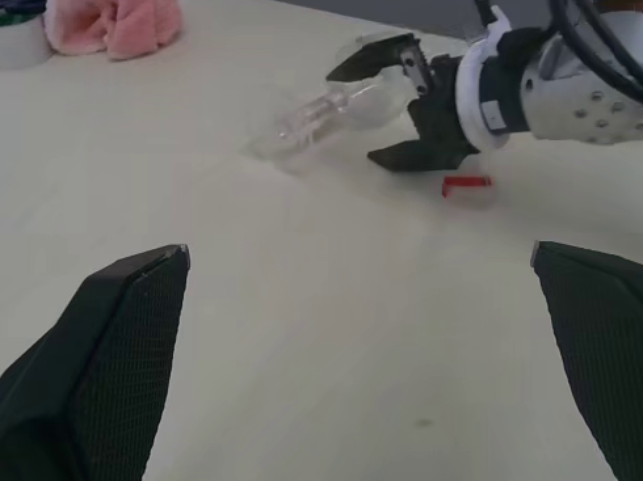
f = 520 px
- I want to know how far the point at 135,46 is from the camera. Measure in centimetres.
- About 55.0cm.
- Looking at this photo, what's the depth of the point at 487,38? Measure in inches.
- About 12.1in.
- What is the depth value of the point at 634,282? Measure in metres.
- About 0.075m.
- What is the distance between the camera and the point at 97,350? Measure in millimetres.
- About 65mm.
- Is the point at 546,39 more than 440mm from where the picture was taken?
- No.
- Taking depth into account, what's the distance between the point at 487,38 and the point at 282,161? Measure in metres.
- About 0.167m.
